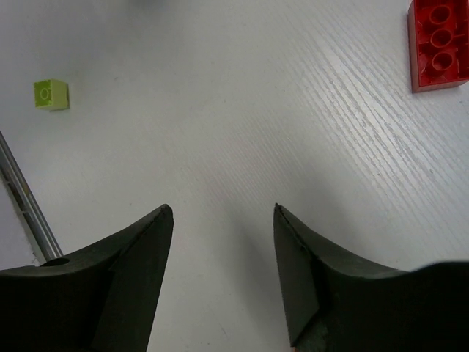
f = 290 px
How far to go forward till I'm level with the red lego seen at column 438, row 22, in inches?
5.4 in.
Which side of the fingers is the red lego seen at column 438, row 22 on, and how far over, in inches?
Right by 6.0 in.
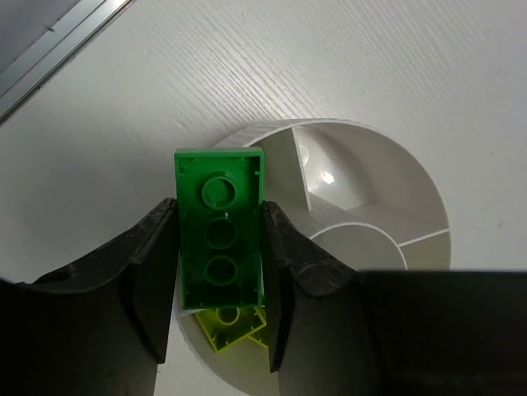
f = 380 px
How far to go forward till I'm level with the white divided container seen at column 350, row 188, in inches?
3.0 in.
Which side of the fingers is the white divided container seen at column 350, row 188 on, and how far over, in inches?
Right by 3.4 in.
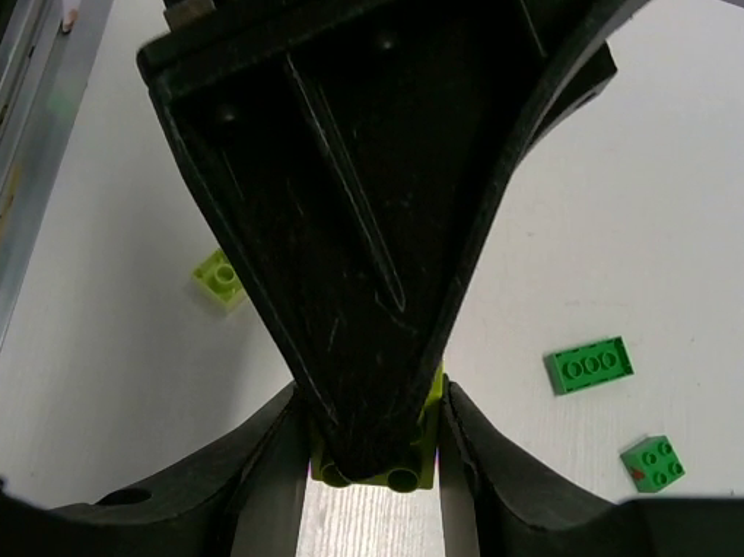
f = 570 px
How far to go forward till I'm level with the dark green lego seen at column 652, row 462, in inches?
4.3 in.
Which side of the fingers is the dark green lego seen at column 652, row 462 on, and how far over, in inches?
Right by 7.6 in.
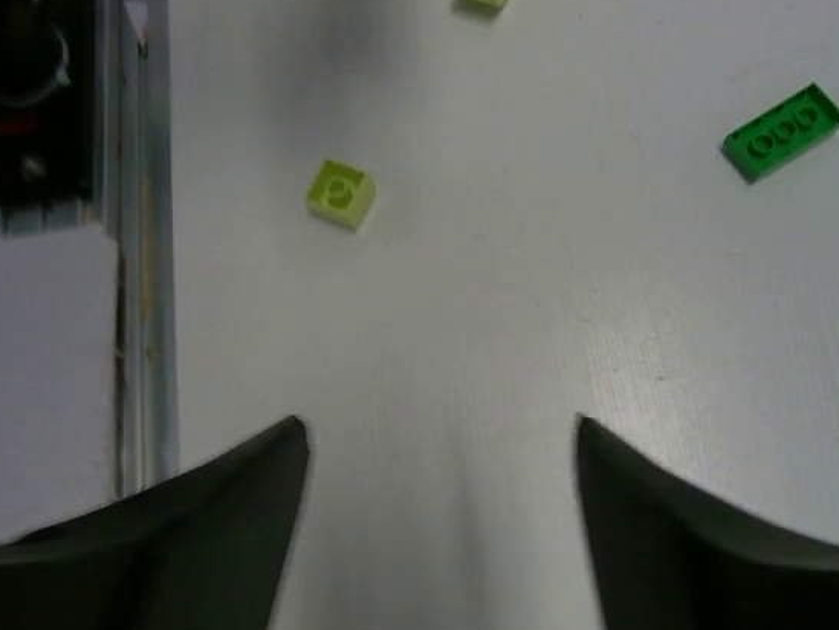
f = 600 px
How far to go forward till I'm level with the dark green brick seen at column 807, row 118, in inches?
10.4 in.
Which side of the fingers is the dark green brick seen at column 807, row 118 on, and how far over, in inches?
Right by 8.4 in.
